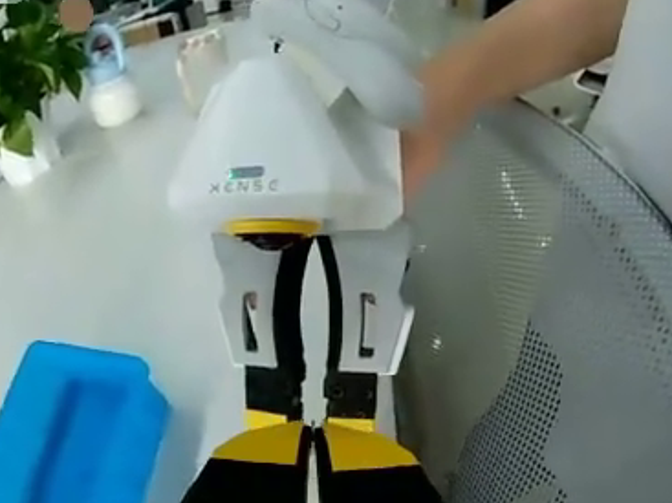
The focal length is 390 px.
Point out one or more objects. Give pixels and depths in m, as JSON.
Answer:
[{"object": "blue container", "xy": [66, 456], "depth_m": 0.211}]

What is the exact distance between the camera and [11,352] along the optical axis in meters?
0.28

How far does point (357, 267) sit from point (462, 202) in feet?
0.54

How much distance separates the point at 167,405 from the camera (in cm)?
24.3

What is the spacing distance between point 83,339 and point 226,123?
0.31 metres

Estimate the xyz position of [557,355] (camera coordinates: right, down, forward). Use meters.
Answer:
(0.127, 0.060, 0.190)

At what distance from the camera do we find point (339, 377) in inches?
6.21

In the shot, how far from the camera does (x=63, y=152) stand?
1.995 ft

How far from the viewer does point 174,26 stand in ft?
6.33

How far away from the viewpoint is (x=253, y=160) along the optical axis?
0.308 ft

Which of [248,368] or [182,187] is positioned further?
[248,368]

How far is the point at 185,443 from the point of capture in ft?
0.75

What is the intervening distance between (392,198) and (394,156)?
14 millimetres

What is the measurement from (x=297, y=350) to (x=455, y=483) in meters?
0.14

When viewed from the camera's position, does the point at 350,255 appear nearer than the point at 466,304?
Yes

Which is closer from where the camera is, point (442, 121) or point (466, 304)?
point (442, 121)

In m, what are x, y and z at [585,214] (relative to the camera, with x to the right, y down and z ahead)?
(0.135, -0.018, 0.178)

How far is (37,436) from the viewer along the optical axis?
8.19 inches
